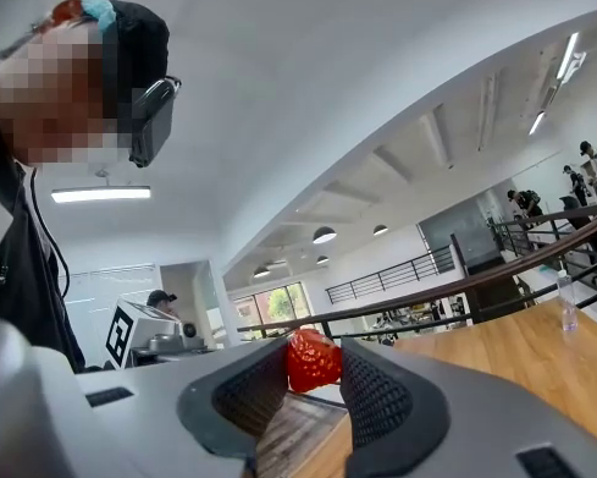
the spot at pixel (354, 177) behind the spot at pixel (309, 89) (depth)	3.09 m
estimated depth of the spot at pixel (447, 209)	5.09 m
camera range to the spot at pixel (256, 186)	2.33 m
measured depth of the spot at pixel (414, 243)	5.92 m
range to the spot at pixel (401, 186)	5.76 m
